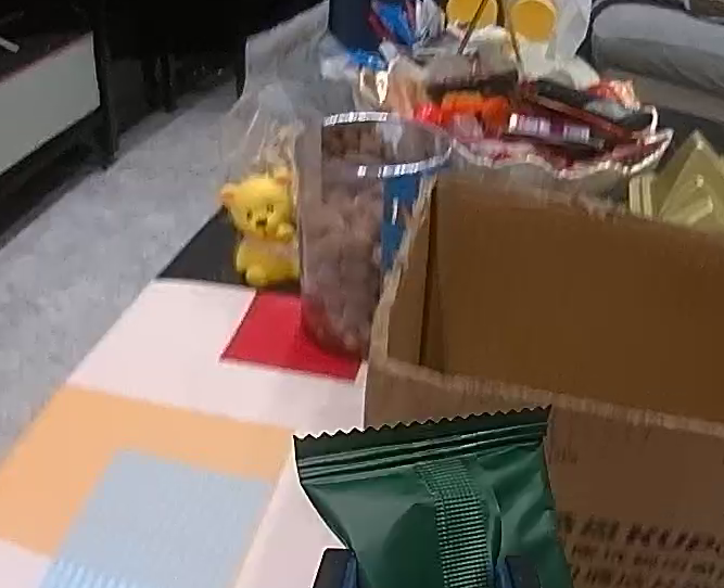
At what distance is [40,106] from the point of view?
142.5 cm

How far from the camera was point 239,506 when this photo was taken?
351mm

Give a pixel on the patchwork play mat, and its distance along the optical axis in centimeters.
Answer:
(106, 557), 31.9 centimeters

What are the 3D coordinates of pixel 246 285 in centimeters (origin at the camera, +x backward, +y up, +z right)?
(-52.8, 0.8, -9.2)

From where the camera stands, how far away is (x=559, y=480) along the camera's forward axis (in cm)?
22.2

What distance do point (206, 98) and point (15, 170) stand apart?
1005mm

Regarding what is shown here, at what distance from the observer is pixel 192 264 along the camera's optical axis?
55.8 centimetres

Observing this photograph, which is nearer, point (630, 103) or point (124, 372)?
point (124, 372)

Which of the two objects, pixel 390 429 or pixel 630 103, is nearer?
pixel 390 429

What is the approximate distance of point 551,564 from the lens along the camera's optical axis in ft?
0.401

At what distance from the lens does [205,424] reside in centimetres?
40.3

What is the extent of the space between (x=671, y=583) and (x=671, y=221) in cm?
17.6

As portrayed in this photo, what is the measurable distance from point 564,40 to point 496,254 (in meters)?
0.584

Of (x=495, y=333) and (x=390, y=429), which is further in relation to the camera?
(x=495, y=333)

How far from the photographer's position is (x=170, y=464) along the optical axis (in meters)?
0.376

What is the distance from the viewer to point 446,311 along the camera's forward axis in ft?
1.218

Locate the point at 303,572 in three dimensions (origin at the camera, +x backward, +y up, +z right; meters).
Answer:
(-0.316, -0.139, -0.032)

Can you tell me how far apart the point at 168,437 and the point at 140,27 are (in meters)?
1.833
